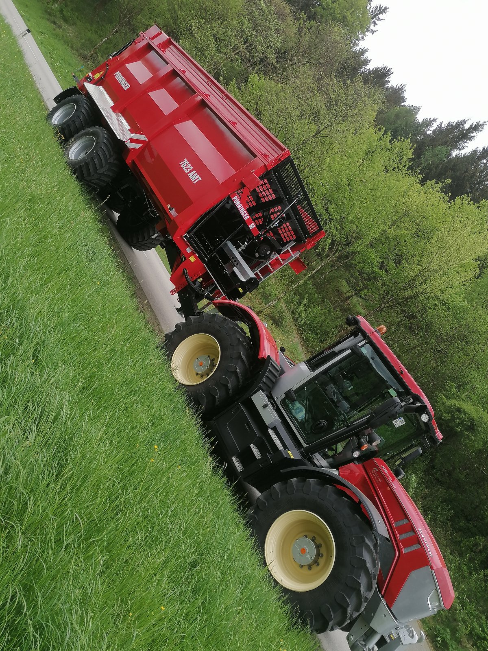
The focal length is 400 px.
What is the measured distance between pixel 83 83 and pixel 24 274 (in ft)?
22.1

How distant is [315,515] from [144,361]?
2035 mm

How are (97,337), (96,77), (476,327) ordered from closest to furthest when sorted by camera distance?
(97,337), (96,77), (476,327)

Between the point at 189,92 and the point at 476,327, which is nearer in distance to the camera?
the point at 189,92

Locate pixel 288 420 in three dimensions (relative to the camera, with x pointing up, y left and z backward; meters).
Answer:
(-1.03, -0.48, -4.31)

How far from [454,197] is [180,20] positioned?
19.0 m

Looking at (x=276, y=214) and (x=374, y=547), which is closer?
(x=374, y=547)

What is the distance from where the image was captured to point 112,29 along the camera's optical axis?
730 inches

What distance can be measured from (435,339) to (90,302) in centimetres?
1375

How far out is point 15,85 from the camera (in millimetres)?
5926

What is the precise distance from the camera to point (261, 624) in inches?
94.0

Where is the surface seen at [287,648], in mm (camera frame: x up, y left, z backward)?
(-2115, -286, -2607)

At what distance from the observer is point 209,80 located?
679 cm

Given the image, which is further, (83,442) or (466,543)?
(466,543)

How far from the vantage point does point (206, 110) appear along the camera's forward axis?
19.5ft

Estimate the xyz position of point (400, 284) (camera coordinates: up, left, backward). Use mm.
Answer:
(1472, -5632, -14344)

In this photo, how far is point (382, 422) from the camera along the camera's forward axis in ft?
12.0

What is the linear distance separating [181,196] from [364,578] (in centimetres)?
490

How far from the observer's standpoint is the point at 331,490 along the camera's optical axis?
3.62 m

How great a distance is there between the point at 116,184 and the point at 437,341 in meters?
12.0

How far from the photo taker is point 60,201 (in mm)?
4008

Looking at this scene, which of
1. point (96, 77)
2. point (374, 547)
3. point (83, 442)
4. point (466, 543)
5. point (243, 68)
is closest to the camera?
point (83, 442)

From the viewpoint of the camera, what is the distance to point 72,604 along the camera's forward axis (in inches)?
51.4
